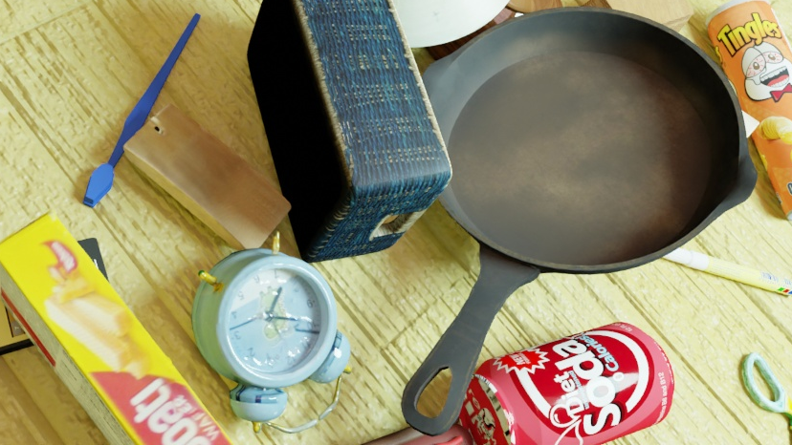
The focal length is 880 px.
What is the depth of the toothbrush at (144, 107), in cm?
65.3
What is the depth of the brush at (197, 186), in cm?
62.1
